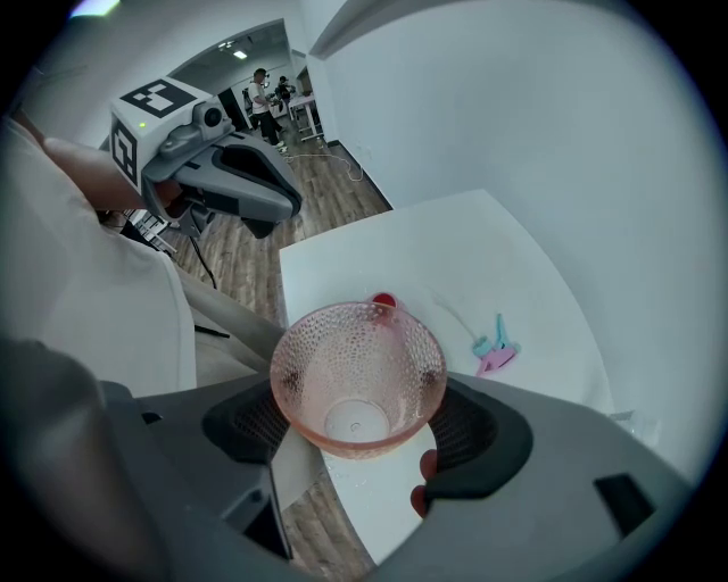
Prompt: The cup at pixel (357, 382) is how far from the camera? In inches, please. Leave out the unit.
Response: 3.7

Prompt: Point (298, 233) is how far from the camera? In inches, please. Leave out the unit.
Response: 61.2

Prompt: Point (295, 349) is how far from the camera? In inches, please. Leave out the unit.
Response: 3.0

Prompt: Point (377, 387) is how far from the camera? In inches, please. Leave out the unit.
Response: 3.7

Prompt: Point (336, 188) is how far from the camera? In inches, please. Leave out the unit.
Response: 71.5

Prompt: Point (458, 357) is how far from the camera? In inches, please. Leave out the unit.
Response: 9.7

